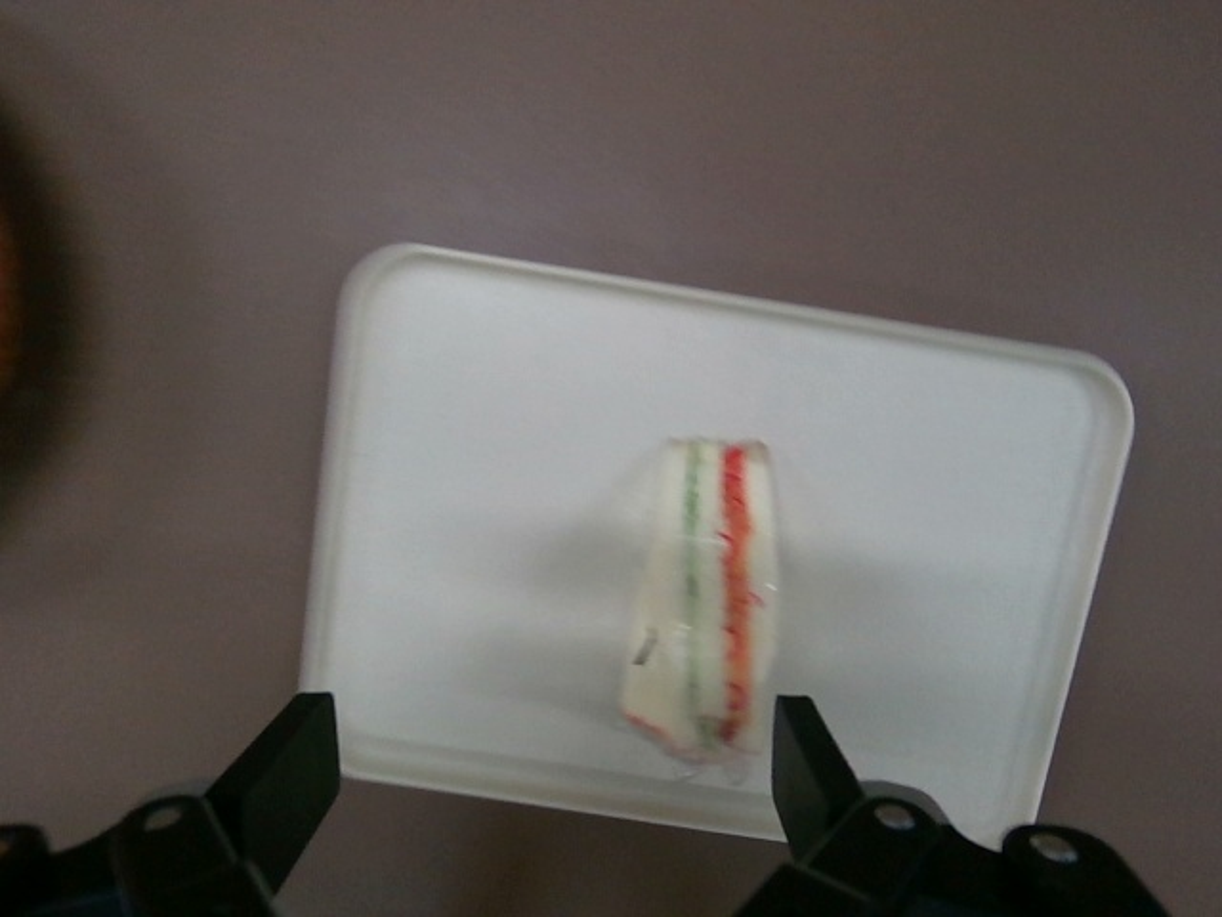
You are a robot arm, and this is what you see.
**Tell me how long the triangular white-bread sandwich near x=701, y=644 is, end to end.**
Approximately 0.159 m.

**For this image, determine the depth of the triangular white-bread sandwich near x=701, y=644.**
Approximately 0.358 m.

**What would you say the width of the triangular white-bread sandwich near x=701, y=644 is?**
Approximately 0.068 m.

